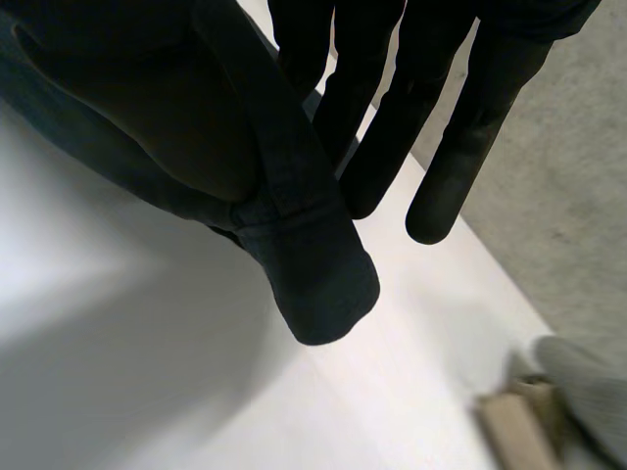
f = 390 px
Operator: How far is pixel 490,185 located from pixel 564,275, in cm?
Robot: 19.6 cm.
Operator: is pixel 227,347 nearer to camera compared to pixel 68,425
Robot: Nope.
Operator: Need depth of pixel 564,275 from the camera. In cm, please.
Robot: 64.9 cm.
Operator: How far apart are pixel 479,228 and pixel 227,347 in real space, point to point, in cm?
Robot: 60.5 cm.
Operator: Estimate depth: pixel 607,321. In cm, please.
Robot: 63.1 cm.
